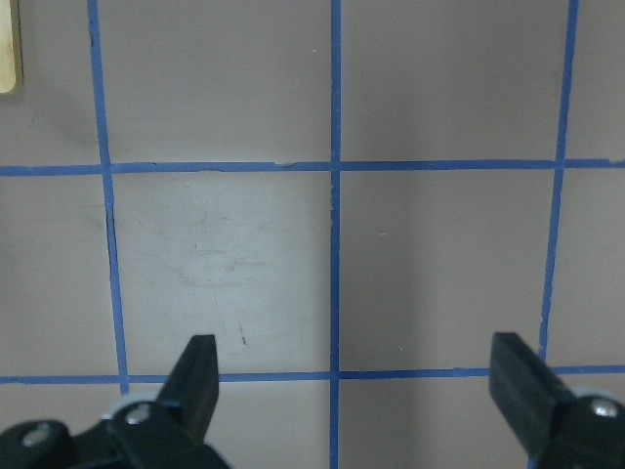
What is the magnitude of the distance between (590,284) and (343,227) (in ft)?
0.926

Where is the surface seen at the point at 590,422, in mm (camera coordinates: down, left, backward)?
(40, -58, -96)

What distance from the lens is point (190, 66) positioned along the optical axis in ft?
1.505

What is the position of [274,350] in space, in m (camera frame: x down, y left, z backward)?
(0.126, 0.045, -0.502)

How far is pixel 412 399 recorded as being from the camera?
51.4 centimetres

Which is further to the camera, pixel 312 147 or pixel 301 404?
pixel 301 404

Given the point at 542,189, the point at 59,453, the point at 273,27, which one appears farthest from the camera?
the point at 542,189

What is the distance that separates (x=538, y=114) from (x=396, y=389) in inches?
13.17

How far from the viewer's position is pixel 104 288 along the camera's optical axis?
1.599ft

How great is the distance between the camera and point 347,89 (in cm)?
46.6

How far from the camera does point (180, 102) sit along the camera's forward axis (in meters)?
0.463

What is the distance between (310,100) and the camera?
0.467 m

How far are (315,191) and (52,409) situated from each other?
1.250 ft

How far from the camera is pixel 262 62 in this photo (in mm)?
460

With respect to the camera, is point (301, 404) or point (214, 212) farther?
point (301, 404)

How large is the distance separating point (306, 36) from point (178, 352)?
361 mm

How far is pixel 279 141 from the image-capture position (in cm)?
47.1

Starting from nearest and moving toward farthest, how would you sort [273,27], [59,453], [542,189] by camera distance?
[59,453] < [273,27] < [542,189]

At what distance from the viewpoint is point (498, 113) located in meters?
0.474

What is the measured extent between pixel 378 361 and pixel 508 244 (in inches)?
7.53

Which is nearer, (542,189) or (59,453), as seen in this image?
(59,453)

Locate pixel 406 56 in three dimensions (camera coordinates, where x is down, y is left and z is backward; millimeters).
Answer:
(-184, -94, -464)

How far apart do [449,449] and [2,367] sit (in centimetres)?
51.1
